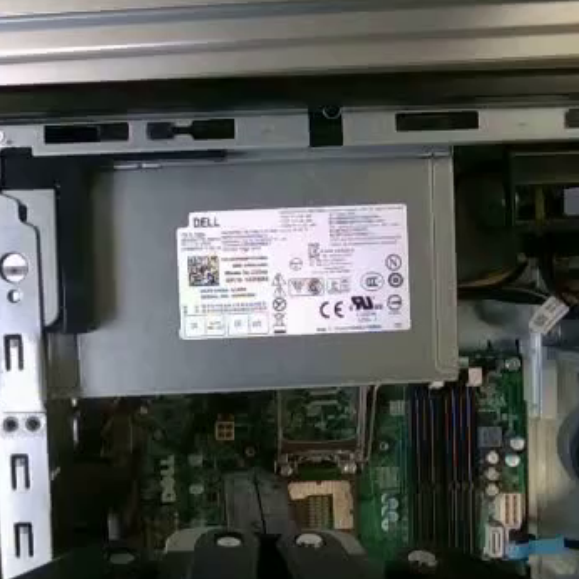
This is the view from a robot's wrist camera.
Question: How big is the power supply at (258,275) along its longest side in inches? A rough figure will do.
Answer: 5 in

Question: Hey, how wide's the power supply at (258,275) in inches? A rough figure will do.
Answer: 3 in

